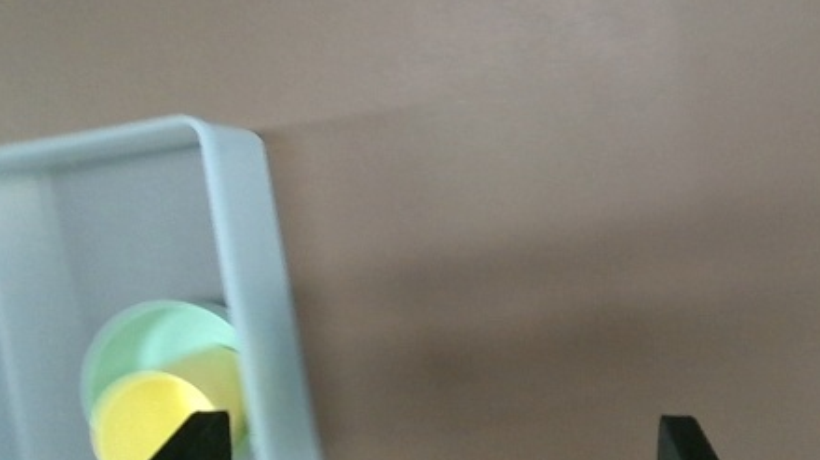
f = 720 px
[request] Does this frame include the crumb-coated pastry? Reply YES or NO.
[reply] NO
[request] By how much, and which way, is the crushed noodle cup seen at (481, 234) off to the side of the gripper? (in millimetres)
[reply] no crushed noodle cup visible
